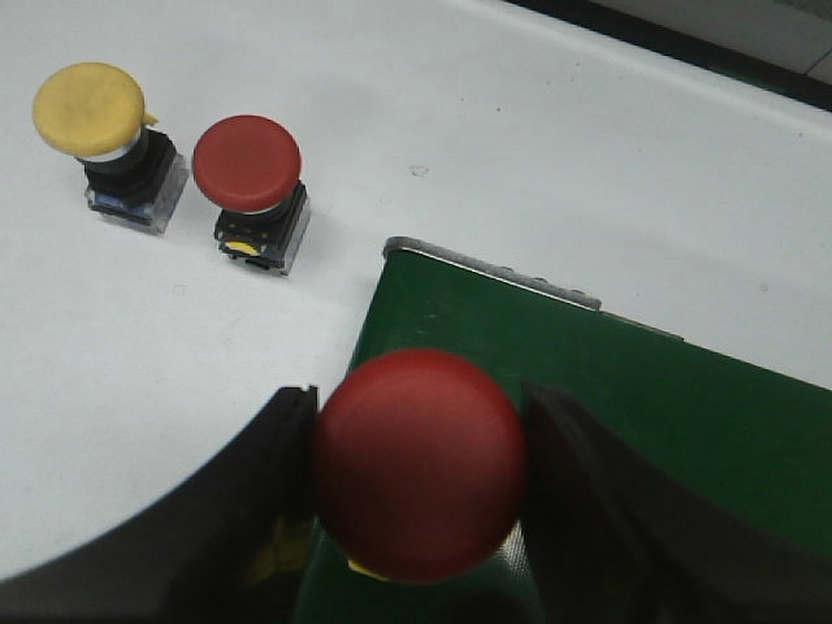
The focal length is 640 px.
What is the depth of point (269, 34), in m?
0.33
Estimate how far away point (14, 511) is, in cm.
25.4
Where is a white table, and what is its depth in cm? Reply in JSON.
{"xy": [520, 130], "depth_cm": 33.1}
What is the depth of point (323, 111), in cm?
32.3
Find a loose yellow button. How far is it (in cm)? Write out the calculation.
Position in the image: (98, 130)
Opposite edges: (39, 134), (139, 86)
Apparent size = √((139 − 39)² + (134 − 86)²) = 111 px
True size ≈ 3.8 cm
Depth = focal length × true size ÷ apparent size = 640 × 3.8 ÷ 111 = 21.9 cm
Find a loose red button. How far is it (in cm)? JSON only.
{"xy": [251, 182], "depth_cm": 22.7}
